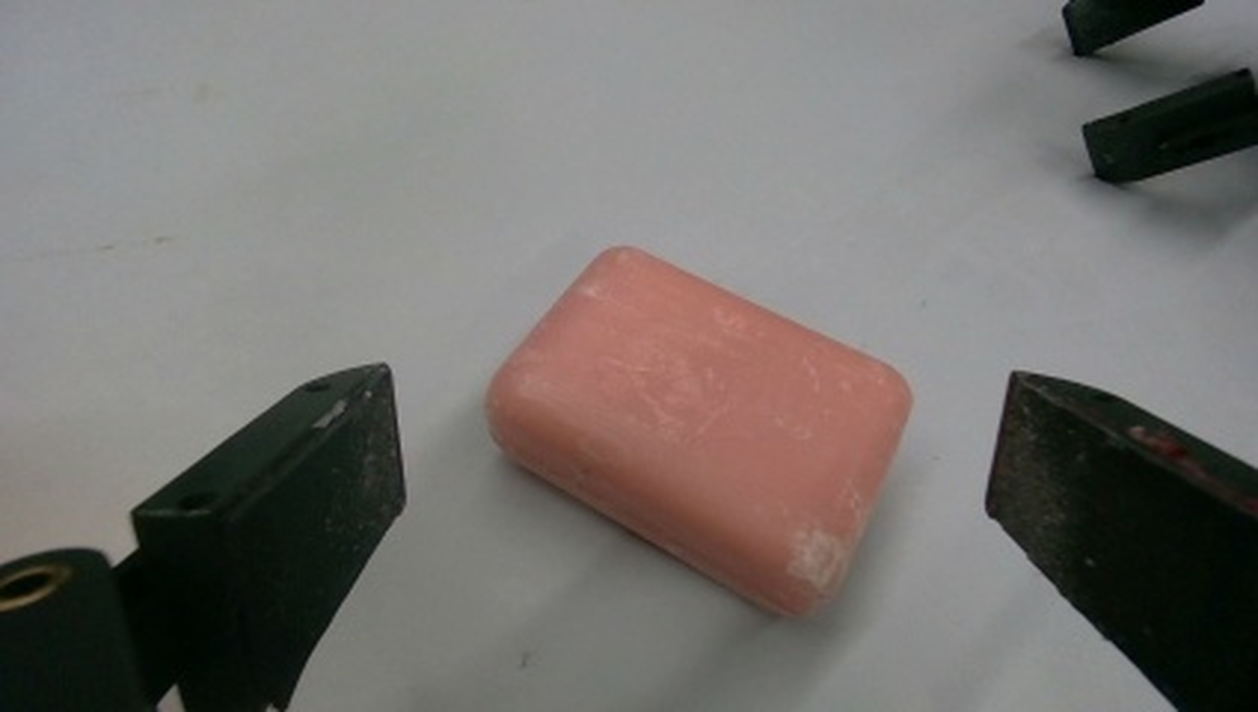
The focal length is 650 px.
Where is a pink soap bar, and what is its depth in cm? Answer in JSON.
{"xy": [710, 422], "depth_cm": 12.2}
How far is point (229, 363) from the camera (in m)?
0.16
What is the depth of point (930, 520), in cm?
14.4
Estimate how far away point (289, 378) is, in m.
0.16
